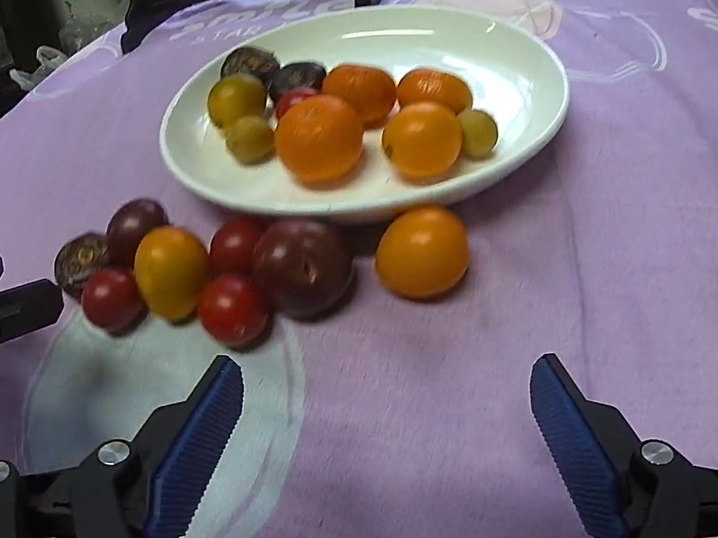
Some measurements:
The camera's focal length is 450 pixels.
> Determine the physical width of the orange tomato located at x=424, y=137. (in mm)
39
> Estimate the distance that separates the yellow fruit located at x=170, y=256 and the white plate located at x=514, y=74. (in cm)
24.2
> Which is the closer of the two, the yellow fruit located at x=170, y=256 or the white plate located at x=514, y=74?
yellow fruit
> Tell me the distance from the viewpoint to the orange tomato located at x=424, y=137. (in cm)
20.9
